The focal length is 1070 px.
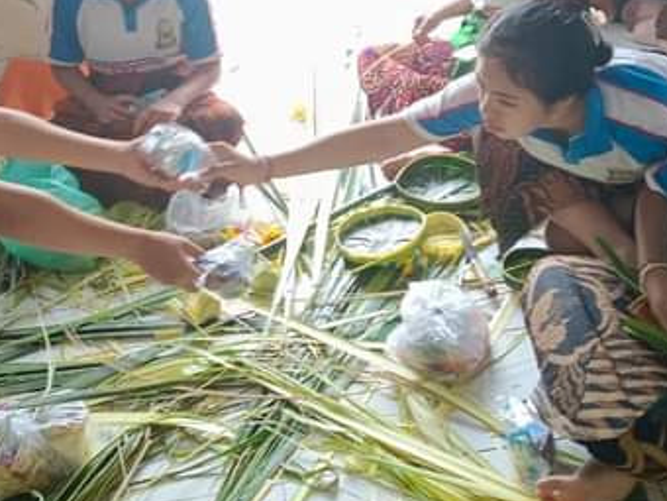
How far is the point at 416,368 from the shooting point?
2310mm

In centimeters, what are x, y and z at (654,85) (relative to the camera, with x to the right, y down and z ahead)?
(61, -32, 206)

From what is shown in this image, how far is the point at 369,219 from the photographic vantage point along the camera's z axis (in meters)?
2.80

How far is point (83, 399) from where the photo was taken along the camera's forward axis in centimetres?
233

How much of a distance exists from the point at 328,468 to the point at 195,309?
0.58 meters

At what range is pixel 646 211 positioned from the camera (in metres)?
2.07

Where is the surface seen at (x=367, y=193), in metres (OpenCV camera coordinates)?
(0.09, -0.16, 2.91)

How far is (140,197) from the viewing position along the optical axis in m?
2.97

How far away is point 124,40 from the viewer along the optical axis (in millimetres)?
2934

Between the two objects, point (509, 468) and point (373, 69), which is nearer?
point (509, 468)

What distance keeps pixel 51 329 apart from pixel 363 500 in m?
0.92

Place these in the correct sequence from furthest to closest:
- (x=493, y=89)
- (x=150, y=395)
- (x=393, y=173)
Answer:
(x=393, y=173) > (x=150, y=395) > (x=493, y=89)

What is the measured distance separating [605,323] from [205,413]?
33.4 inches

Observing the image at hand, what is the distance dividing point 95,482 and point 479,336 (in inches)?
33.1

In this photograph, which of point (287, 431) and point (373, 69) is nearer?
point (287, 431)

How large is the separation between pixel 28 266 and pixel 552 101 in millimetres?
1483

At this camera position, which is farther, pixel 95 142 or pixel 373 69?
pixel 373 69

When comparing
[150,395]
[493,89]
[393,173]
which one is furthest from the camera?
[393,173]

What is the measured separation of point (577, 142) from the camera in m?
2.12

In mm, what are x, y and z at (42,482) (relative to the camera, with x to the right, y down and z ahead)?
(-562, 443, 2090)

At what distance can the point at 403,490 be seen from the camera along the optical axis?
2068mm

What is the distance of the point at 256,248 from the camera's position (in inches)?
106

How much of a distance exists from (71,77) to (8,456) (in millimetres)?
1270
